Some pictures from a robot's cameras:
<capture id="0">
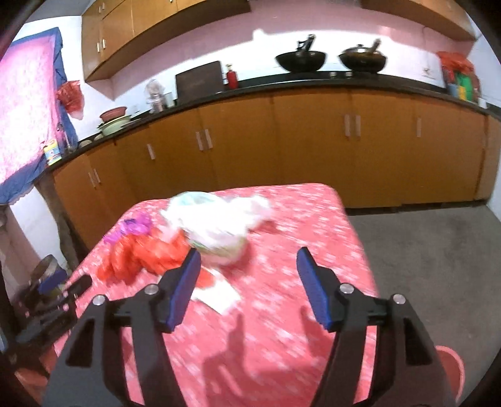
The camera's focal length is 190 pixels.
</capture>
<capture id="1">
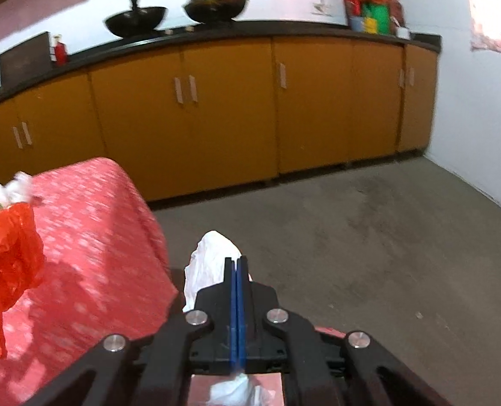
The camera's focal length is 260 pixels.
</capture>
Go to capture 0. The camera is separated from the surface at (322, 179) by 95.6 cm.
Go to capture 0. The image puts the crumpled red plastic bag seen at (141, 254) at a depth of 24.2 cm.
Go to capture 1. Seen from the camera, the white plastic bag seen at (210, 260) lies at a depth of 15.9 cm.
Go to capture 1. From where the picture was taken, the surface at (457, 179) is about 127.0 cm away.
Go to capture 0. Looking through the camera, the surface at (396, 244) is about 76.5 cm away.
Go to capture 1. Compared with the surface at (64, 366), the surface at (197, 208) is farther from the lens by 108.0 cm.
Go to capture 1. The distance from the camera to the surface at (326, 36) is 97.5 cm.
